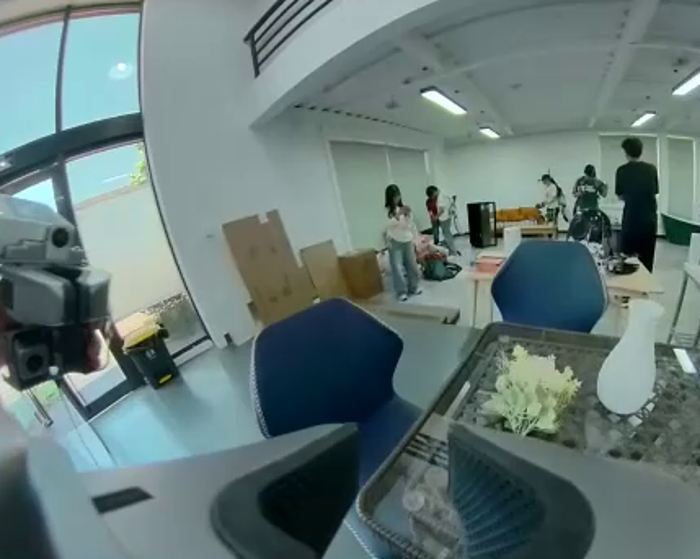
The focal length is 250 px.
Depth-wise, how much farther is the spot at column 487, row 88 than the flowers located at column 531, row 388 in m?

2.58

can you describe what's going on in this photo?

it's a bright indoor space with white walls, a big glass door on the left and several people standing around in the back. up close there are blue chairs by a dark glass-topped table with a white vase and some pale flowers on it. some cardboard leans against the wall, and a robot gripper's fingers show at the bottom.

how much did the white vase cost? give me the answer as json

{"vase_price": null, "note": "can't tell the price from a photo"}

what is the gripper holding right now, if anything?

it doesn't look like it's holding anything, its fingers are open.

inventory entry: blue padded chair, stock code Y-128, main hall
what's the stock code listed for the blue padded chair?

the stock code listed is Y-128.

